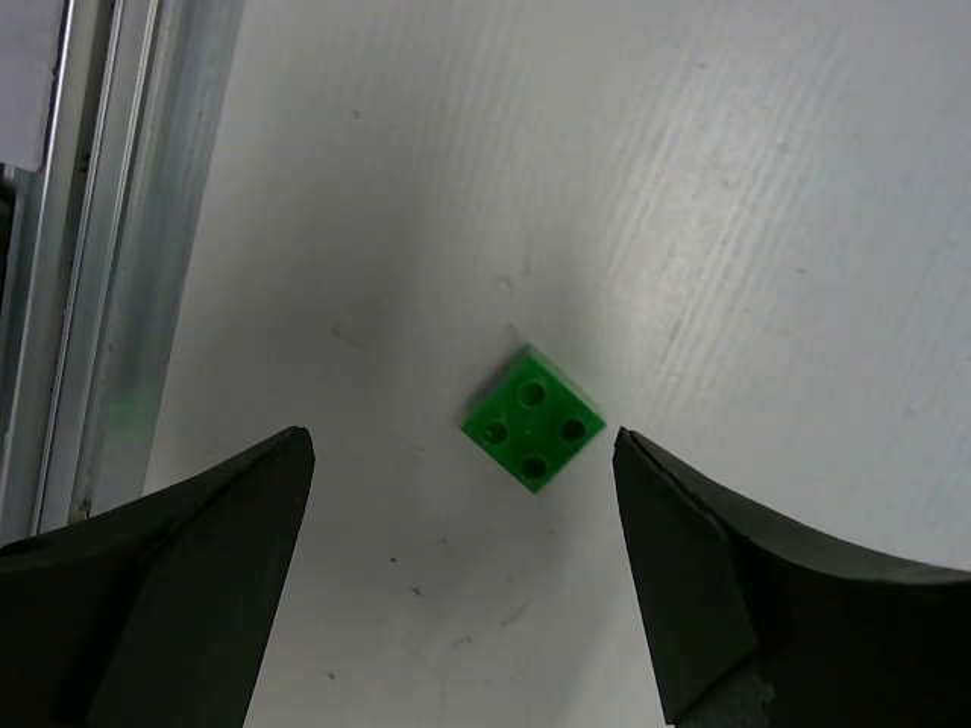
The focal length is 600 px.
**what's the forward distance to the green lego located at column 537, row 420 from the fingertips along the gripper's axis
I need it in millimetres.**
19 mm

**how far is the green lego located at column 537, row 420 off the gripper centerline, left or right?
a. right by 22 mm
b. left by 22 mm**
a

